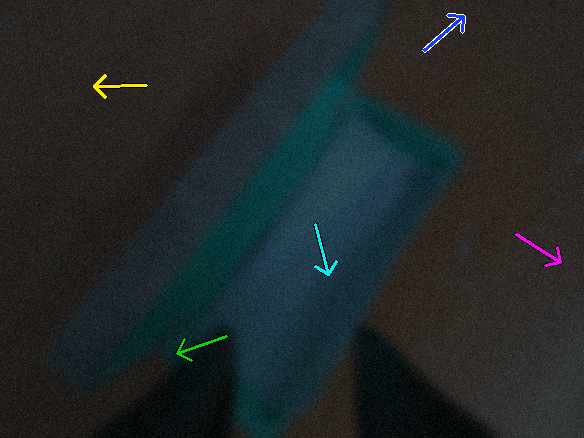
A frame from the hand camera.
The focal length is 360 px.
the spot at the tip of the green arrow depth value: 16.1cm
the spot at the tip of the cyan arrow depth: 17.3cm
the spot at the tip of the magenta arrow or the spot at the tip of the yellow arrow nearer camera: the spot at the tip of the magenta arrow
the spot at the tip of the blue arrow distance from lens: 20.8cm
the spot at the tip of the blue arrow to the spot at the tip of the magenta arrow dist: 14.8cm
